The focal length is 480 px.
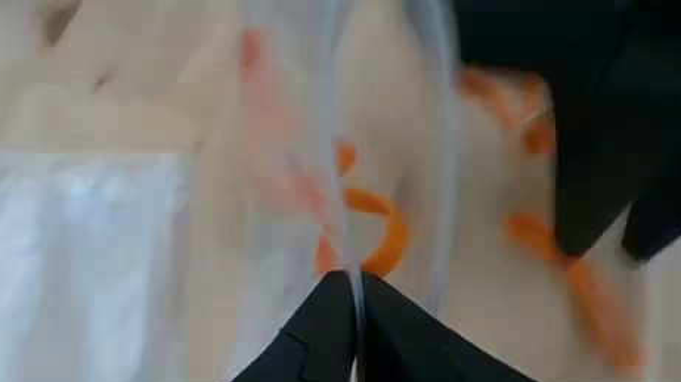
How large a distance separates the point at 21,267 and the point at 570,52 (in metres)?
0.209

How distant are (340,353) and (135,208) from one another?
165mm

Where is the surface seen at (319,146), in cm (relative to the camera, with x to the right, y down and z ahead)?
(-1.0, -2.1, 23.2)

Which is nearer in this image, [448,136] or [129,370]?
[129,370]

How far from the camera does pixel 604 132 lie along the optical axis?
15.2 cm

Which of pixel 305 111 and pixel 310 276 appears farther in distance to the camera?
pixel 305 111

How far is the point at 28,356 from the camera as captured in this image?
0.173m

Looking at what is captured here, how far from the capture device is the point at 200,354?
18.5 cm

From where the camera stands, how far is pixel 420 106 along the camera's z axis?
0.251 m

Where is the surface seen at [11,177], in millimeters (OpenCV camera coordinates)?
(-144, -6, 200)

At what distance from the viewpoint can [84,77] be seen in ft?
0.737

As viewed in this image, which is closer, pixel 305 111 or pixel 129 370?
pixel 129 370

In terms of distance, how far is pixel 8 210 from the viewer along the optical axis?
194 millimetres

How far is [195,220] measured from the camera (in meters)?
0.206

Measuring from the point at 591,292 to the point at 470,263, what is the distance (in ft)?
0.192

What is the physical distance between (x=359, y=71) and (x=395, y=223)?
85 millimetres

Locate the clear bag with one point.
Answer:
[337, 117]

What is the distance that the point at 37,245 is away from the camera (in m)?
0.190
